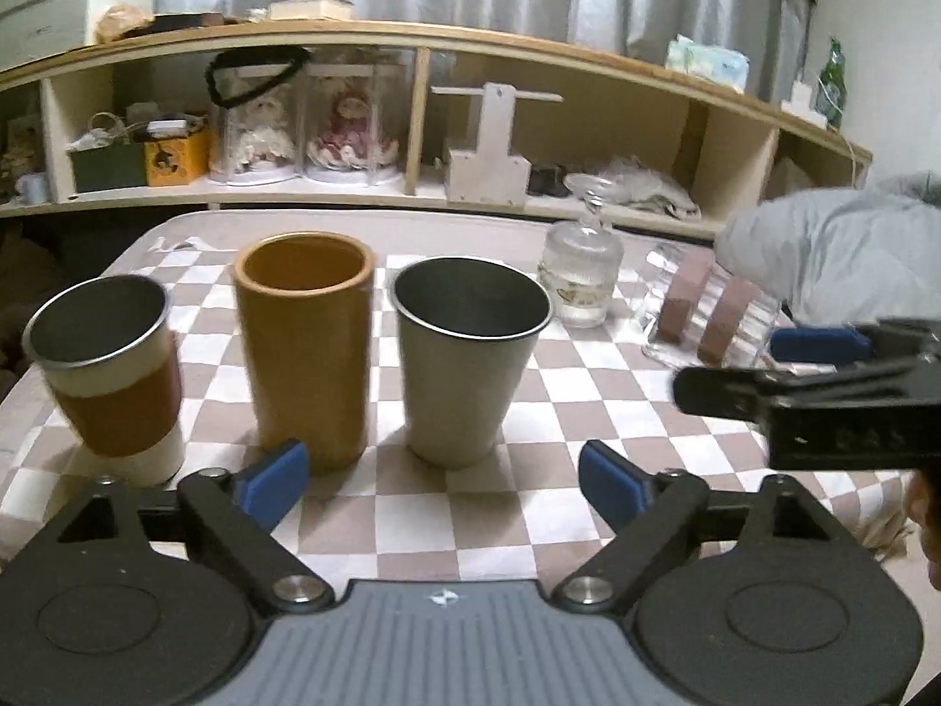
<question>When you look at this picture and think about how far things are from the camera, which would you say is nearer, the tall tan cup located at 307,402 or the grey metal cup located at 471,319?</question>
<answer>The tall tan cup.</answer>
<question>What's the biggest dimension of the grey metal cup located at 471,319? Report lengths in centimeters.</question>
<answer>About 11.4 cm.</answer>
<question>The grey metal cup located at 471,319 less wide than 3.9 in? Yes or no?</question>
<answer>Yes.</answer>
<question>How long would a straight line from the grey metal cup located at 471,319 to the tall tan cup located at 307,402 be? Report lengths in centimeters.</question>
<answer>About 10.7 cm.</answer>
